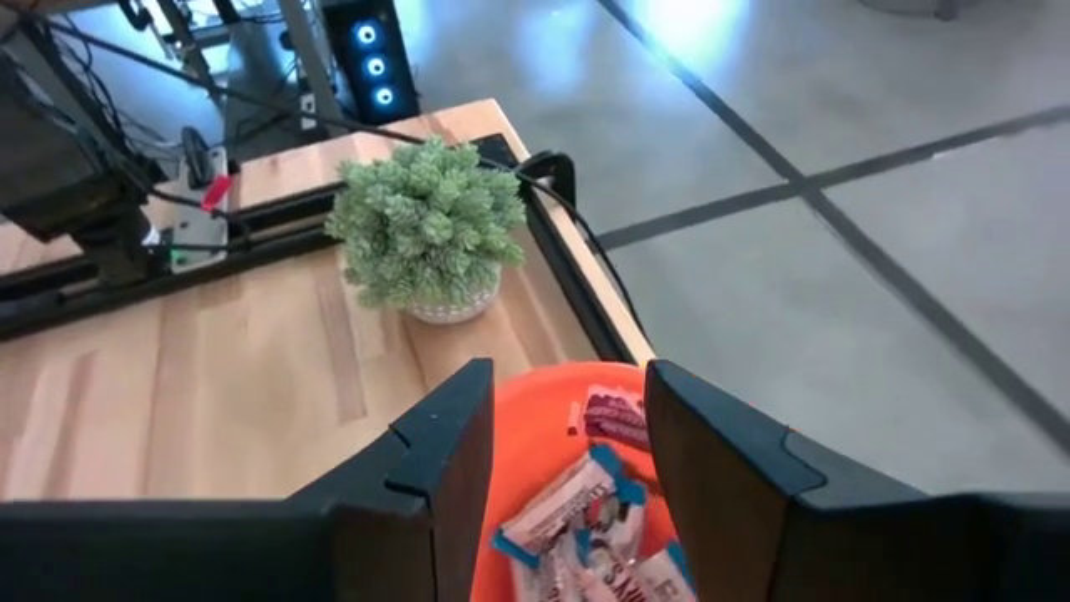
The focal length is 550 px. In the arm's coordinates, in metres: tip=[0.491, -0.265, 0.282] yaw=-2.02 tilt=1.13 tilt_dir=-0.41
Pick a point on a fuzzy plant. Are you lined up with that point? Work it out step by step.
Fuzzy plant: at (425, 226)
Going straight down, the gripper lands: below the image
Offset right in the image: about -0.095 m
Offset up in the image: about 0.229 m
Image right, in the arm's axes = (cos(yaw), sin(yaw)) = (cos(-2.02), sin(-2.02)) = (-0.434, -0.901)
Image up, in the arm's axes = (-sin(yaw), cos(yaw)) = (0.901, -0.434)
Move = offset right * image right + offset up * image up = -0.095 * (-0.434, -0.901) + 0.229 * (0.901, -0.434) = (0.248, -0.014) m
Target = tip + move = (0.491, -0.265) + (0.248, -0.014) = (0.739, -0.279) m
Distance to move = sqrt(0.248^2 + (-0.014)^2) = 0.248 m
Lined up (within 0.02 m)? 0.248 >= 0.02, so no
